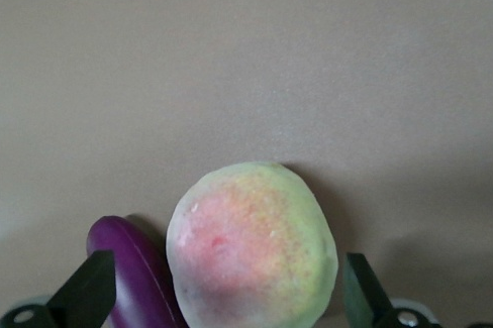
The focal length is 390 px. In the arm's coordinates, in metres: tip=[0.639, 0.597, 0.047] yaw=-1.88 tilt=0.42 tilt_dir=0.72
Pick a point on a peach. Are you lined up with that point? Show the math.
Peach: at (252, 249)
Going straight down, the gripper lands at: (232, 261)
Offset right in the image ≈ 0.016 m
Offset up in the image ≈ 0.010 m
Image right, in the arm's axes = (cos(yaw), sin(yaw)) = (cos(-1.88), sin(-1.88)) = (-0.304, -0.953)
Image up, in the arm's axes = (-sin(yaw), cos(yaw)) = (0.953, -0.304)
Move = offset right * image right + offset up * image up = 0.016 * (-0.304, -0.953) + 0.010 * (0.953, -0.304) = (0.005, -0.018) m
Goal = tip + move = (0.639, 0.597) + (0.005, -0.018) = (0.644, 0.579) m
Length of the move = sqrt(0.005^2 + (-0.018)^2) = 0.019 m
Lined up (within 0.02 m)? 0.019 < 0.02, so yes
